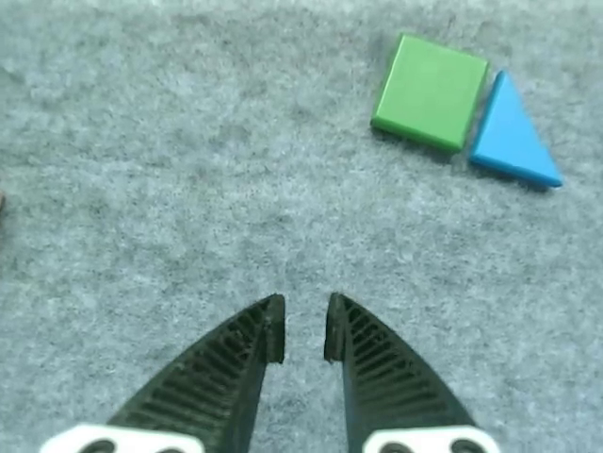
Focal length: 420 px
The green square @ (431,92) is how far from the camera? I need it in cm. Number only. 16.0
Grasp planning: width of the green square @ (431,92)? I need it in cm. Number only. 3.5
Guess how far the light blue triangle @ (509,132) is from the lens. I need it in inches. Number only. 6.4
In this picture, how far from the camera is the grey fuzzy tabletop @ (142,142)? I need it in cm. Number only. 16.8
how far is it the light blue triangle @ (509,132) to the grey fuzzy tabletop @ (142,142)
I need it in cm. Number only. 14.2
